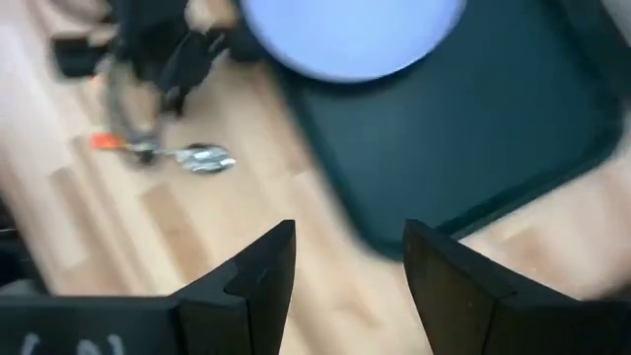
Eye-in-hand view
Guess how far the point at (348, 205) is from the lens. A rough figure will do.
about 37 cm
Estimate depth: the point at (116, 209). A rough figure will do.
about 38 cm
Could you tell me how far apart the point at (116, 209) and the point at (364, 292) really are? A rough figure will do.
about 31 cm
Say the depth of the point at (245, 310). A rough figure will do.
about 6 cm
